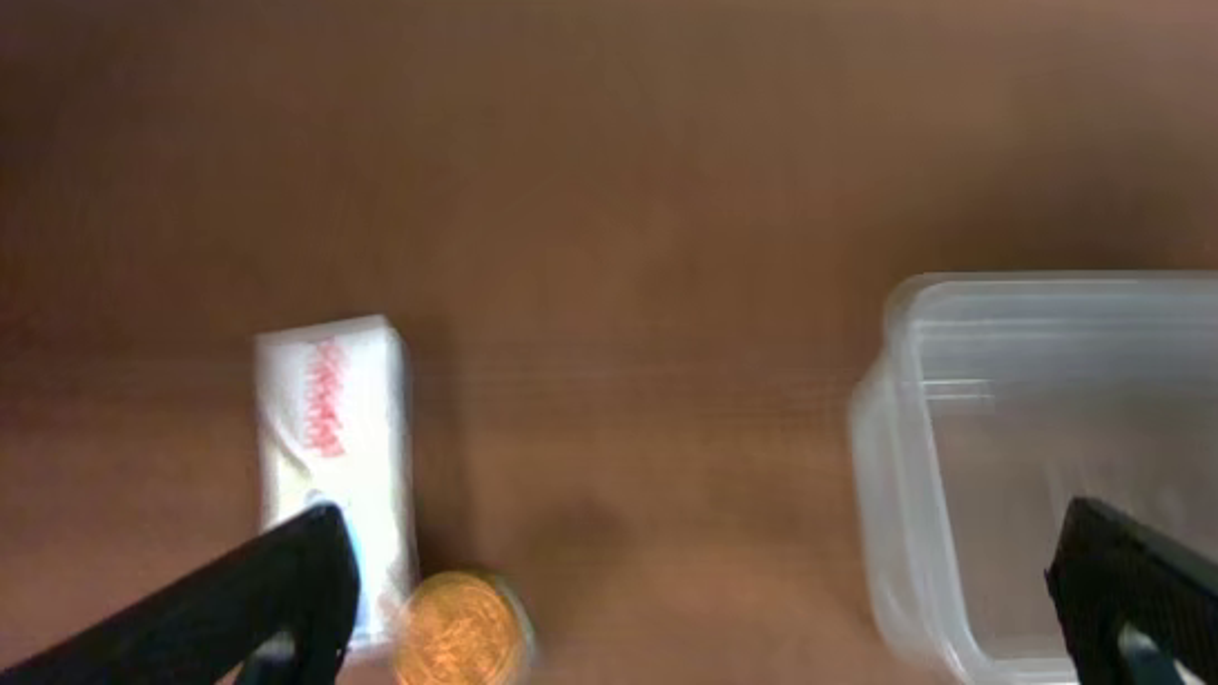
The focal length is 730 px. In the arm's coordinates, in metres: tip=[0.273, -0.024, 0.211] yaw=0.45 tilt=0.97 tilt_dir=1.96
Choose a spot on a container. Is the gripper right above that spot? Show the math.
Container: pixel (1203, 398)
Where the gripper would land: (655, 638)
Error right in the picture ≈ 0.270 m
Error up in the picture ≈ 0.113 m
Picture right, in the arm's axes = (cos(yaw), sin(yaw)) = (cos(0.45), sin(0.45)) = (0.900, 0.435)
Picture up, in the arm's axes = (-sin(yaw), cos(yaw)) = (-0.435, 0.900)
Move = error right · picture right + error up · picture up = 0.270 · (0.900, 0.435) + 0.113 · (-0.435, 0.900) = (0.194, 0.219) m
New position = tip + move = (0.273, -0.024) + (0.194, 0.219) = (0.467, 0.195) m
Distance to move = √(0.194² + 0.219²) = 0.293 m
Lined up (within 0.02 m)? 0.293 ≥ 0.02, so no
